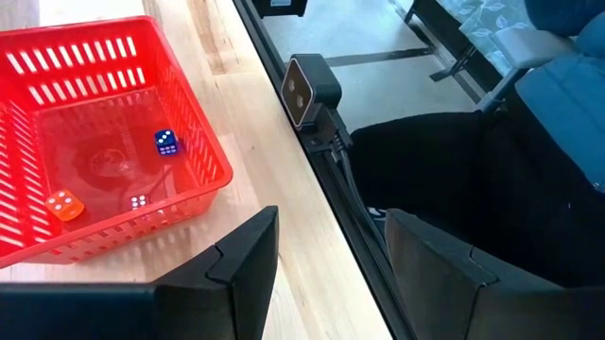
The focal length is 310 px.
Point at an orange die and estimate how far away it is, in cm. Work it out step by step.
Position in the image: (62, 205)
Opposite edges: (53, 194), (76, 216)
Size in the image = √((76 − 53)² + (216 − 194)²) = 32 px
Actual size ≈ 1.9 cm
Distance from the camera = focal length × actual size / size in the image = 310 × 1.9 / 32 = 18.4 cm
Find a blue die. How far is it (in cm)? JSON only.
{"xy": [166, 142], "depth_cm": 22.2}
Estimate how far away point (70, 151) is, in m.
0.215
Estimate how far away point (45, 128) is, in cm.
22.0
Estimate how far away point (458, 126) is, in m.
0.529
